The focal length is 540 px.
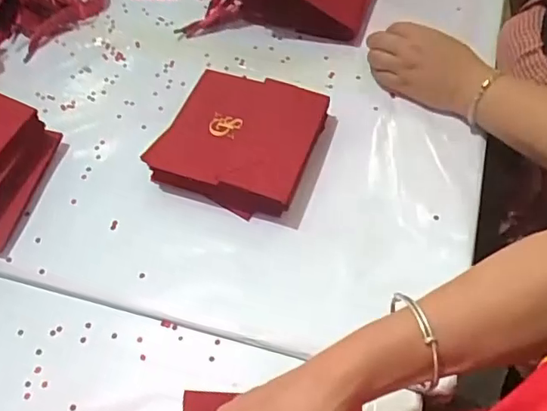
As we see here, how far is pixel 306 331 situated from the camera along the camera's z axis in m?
0.458

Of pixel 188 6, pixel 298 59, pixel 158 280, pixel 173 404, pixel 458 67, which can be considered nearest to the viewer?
pixel 173 404

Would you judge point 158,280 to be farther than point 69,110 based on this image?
No

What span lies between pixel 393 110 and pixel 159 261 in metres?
0.292

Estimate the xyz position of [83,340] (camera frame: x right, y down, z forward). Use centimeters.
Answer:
(-16.5, 11.7, 46.8)

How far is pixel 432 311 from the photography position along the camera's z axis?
12.60 inches

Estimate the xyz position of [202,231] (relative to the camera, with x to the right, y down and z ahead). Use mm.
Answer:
(-68, 25, 514)

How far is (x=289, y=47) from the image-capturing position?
2.109 feet

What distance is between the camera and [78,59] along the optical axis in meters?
0.655

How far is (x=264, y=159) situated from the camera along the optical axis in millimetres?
502

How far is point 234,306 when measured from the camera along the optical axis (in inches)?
18.62

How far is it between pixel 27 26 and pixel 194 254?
0.386 m

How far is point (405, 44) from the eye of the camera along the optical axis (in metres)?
0.570

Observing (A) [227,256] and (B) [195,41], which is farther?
(B) [195,41]

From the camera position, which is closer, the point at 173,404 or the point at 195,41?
the point at 173,404

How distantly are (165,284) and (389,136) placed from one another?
0.895ft

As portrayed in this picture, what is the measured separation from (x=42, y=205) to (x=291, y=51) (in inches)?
12.86

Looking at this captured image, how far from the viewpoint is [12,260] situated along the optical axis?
508mm

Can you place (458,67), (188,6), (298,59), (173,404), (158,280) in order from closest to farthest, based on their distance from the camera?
1. (173,404)
2. (158,280)
3. (458,67)
4. (298,59)
5. (188,6)

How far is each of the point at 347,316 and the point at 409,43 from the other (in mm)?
295

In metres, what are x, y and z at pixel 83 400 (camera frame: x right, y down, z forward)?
(-0.155, 0.159, 0.441)

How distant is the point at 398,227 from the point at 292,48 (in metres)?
0.265

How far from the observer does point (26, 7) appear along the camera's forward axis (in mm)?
657
